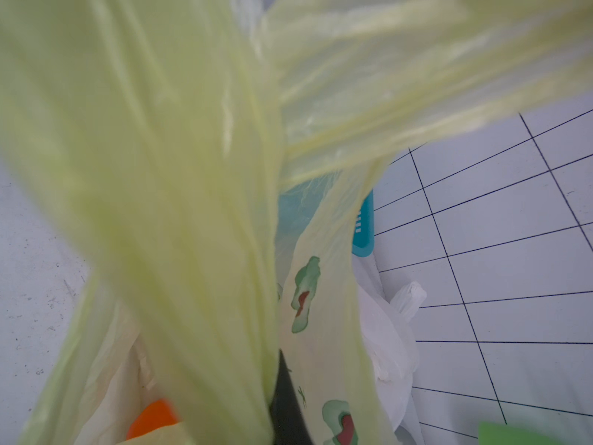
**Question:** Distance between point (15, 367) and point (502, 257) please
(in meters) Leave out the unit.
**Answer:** 0.633

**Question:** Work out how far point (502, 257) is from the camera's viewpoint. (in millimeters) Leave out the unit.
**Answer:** 438

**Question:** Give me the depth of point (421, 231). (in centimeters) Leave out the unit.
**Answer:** 53.1

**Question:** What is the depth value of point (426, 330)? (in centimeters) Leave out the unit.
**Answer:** 51.3

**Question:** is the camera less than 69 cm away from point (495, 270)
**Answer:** yep

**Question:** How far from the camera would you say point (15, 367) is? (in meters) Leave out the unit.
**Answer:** 0.199

